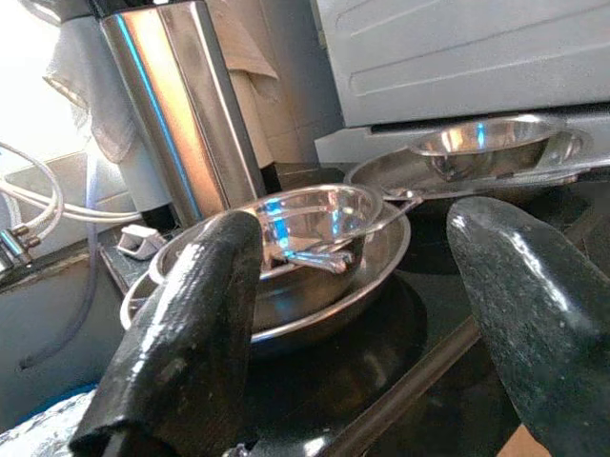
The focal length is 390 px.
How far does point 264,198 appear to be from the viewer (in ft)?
0.910

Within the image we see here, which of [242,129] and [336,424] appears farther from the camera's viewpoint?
[242,129]

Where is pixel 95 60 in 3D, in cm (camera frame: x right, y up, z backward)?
(-23.4, 18.3, -43.3)

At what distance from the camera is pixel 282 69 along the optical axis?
68.5 centimetres

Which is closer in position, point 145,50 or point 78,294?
point 145,50

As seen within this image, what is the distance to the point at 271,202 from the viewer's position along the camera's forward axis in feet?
0.894

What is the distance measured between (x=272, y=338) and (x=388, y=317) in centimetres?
6.7

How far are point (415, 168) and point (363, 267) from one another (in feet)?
0.662

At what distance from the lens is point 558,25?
1.116 ft

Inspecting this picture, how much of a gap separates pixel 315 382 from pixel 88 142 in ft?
1.681

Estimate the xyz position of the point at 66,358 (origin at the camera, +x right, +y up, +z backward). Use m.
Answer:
(-0.323, -0.187, -0.523)

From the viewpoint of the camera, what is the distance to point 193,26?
0.385 m

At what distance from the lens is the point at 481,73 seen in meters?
0.410

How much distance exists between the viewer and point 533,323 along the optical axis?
0.065 meters

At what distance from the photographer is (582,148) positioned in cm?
29.0

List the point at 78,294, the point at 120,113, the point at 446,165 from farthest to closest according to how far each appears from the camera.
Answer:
the point at 78,294, the point at 120,113, the point at 446,165

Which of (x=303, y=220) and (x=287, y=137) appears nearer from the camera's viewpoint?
(x=303, y=220)

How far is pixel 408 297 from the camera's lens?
0.221 metres

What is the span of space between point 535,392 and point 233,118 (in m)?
0.395

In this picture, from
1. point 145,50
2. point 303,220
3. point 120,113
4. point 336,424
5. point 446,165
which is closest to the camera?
point 336,424

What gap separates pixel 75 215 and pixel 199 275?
0.503 meters

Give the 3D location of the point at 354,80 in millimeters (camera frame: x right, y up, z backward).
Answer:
(75, 207, -559)

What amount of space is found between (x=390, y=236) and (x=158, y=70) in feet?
0.971
